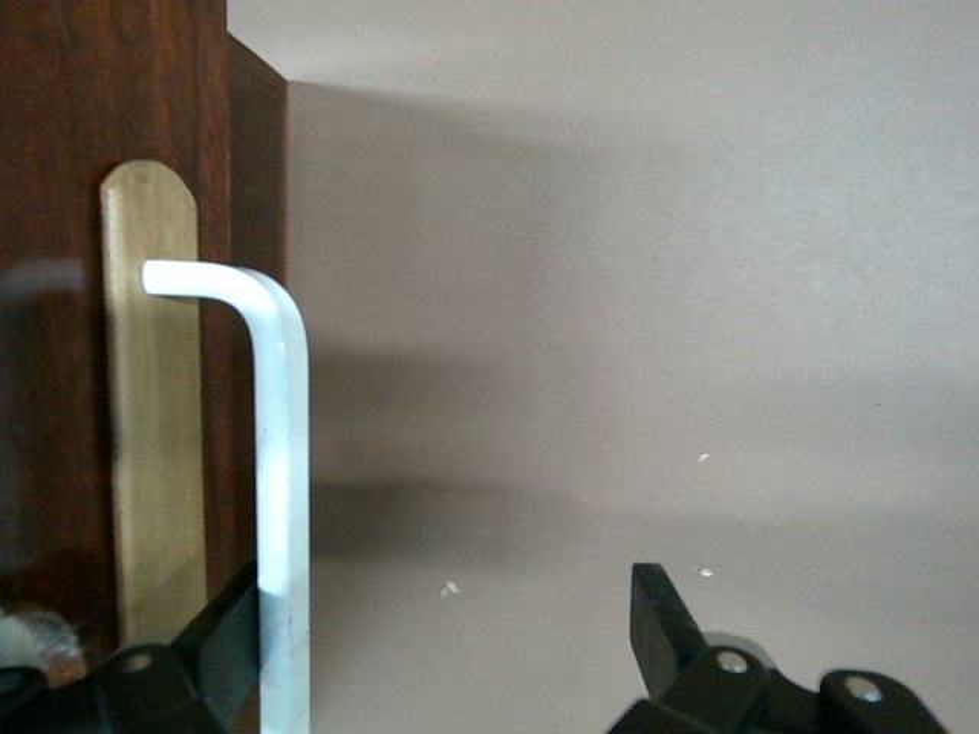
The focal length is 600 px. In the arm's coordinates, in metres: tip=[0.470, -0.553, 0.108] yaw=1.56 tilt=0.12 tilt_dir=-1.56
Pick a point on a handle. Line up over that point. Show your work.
Handle: pixel (283, 490)
Where the gripper would land: (503, 481)
Gap right in the picture ≈ -0.030 m
Gap up in the picture ≈ 0.041 m
Picture right, in the arm's axes = (cos(yaw), sin(yaw)) = (cos(1.56), sin(1.56)) = (0.011, 1.000)
Picture up, in the arm's axes = (-sin(yaw), cos(yaw)) = (-1.000, 0.011)
Move = gap right × picture right + gap up × picture up = -0.030 × (0.011, 1.000) + 0.041 × (-1.000, 0.011) = (-0.041, -0.030) m
New position = tip + move = (0.470, -0.553) + (-0.041, -0.030) = (0.429, -0.583) m
Distance to move = √((-0.041)² + (-0.030)²) = 0.051 m
Lined up already (within 0.02 m)? 0.051 ≥ 0.02, so no
